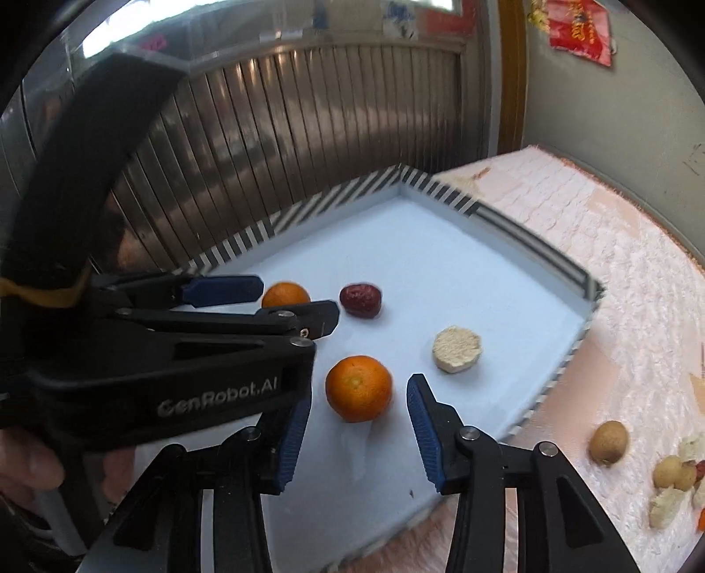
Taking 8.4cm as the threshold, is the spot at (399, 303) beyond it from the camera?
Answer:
yes
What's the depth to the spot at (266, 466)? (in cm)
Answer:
6.5cm
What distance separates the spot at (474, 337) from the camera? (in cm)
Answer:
13.9cm
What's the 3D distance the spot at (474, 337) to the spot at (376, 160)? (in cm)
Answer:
38.0cm
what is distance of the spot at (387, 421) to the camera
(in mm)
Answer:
135mm
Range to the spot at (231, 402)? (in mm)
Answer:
62mm
